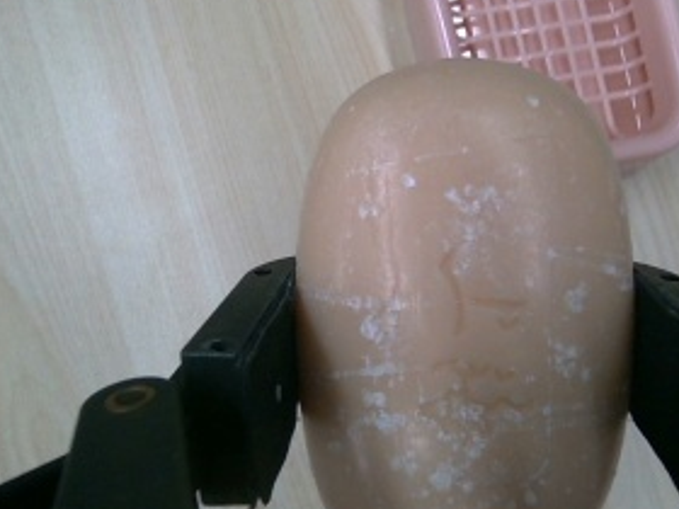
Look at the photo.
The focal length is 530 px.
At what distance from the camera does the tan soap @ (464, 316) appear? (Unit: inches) Approximately 2.7 in
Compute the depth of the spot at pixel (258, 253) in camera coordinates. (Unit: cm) Approximately 19.9 cm
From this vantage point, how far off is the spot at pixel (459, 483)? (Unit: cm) Approximately 7.0 cm
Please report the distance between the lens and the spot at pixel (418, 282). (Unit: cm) Approximately 7.1 cm
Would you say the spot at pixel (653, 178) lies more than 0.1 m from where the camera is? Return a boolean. True
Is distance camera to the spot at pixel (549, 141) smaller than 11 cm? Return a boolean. True
